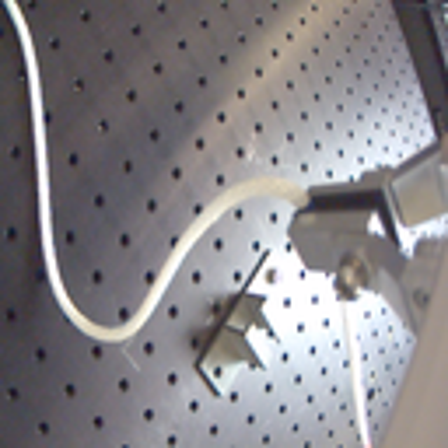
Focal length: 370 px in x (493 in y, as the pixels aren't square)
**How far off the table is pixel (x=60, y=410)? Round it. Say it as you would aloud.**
Zero centimetres

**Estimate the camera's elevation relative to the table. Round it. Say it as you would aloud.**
Twenty-one centimetres

